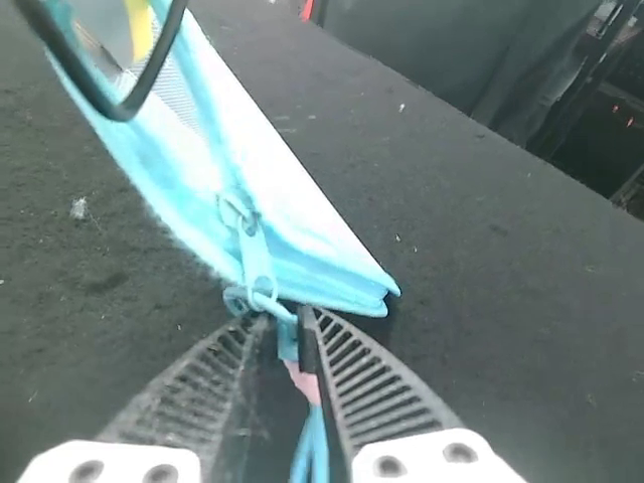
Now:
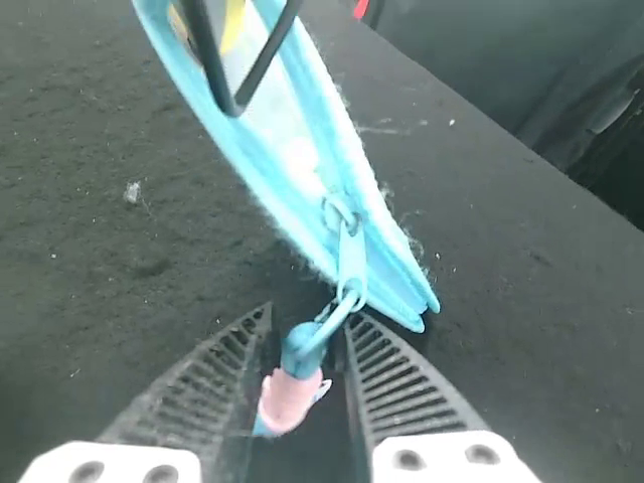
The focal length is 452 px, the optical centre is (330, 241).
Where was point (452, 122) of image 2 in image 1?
[402, 107]
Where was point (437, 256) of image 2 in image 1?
[397, 238]
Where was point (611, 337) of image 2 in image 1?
[573, 297]
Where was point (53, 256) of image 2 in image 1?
[2, 281]
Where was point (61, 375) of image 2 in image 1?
[19, 401]
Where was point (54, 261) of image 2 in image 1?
[2, 286]
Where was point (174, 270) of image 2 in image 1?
[129, 281]
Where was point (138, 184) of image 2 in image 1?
[84, 200]
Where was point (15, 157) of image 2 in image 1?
out of view
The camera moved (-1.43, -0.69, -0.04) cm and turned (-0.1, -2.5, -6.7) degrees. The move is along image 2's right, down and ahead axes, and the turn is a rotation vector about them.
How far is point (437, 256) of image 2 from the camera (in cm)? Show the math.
Match in image 1: (397, 238)
Lens distortion: small
Without the rotation = (397, 238) rotated by (0.1, 2.5, 6.7) degrees = (417, 246)
Disparity in x = 417 − 437 = -20 px
Pixels from centre = 417 − 330 = 87 px
Depth = (focal length × move right − pixels from centre × move ahead) / disparity = (452 × (-1.43) − 87 × (-0.04)) / (-20) = (-646.36 − (-3.48)) / (-20) = -642.88 / (-20) = 32.1 cm
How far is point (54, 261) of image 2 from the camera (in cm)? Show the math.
Match in image 1: (2, 286)
Lens distortion: small
Without the rotation = (2, 286) rotated by (0.1, 2.5, 6.7) degrees = (28, 248)
Disparity in x = 28 − 54 = -26 px
Pixels from centre = 28 − 330 = -302 px
Depth = (focal length × move right − pixels from centre × move ahead) / disparity = (452 × (-1.43) − (-302) × (-0.04)) / (-26) = (-646.36 − 12.08) / (-26) = -658.44 / (-26) = 25.3 cm
